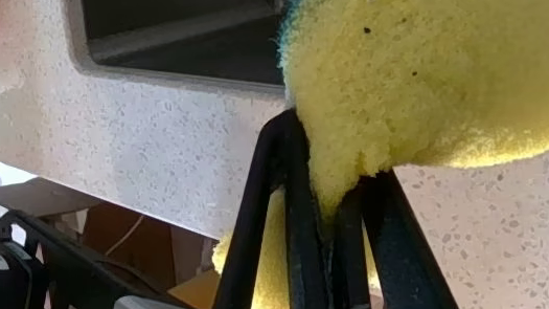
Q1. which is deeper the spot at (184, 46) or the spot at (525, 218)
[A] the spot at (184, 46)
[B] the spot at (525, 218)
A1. [A] the spot at (184, 46)

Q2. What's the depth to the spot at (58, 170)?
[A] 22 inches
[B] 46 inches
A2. [A] 22 inches

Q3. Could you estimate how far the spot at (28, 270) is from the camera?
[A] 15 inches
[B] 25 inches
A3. [B] 25 inches

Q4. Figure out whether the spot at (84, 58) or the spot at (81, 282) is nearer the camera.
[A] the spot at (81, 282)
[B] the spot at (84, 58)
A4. [B] the spot at (84, 58)

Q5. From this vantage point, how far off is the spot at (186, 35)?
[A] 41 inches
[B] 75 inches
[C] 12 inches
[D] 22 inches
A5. [D] 22 inches

